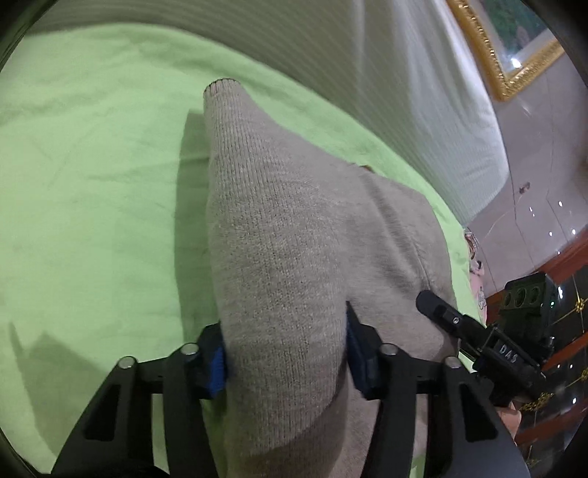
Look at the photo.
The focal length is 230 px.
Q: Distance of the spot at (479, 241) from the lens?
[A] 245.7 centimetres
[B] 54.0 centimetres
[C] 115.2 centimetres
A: [C]
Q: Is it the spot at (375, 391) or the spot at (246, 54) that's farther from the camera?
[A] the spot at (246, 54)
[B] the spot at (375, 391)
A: [A]
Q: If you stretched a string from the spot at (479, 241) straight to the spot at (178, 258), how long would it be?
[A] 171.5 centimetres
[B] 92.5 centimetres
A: [A]
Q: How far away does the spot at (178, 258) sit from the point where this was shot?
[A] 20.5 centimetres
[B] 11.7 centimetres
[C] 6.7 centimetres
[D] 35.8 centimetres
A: [B]
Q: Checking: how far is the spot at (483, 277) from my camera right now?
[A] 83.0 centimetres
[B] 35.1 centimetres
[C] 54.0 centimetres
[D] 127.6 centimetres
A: [D]
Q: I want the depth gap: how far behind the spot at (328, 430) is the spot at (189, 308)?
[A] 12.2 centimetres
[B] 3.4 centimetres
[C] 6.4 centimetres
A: [B]
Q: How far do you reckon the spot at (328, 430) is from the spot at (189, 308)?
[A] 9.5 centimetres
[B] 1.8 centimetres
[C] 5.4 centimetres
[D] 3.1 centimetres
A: [A]
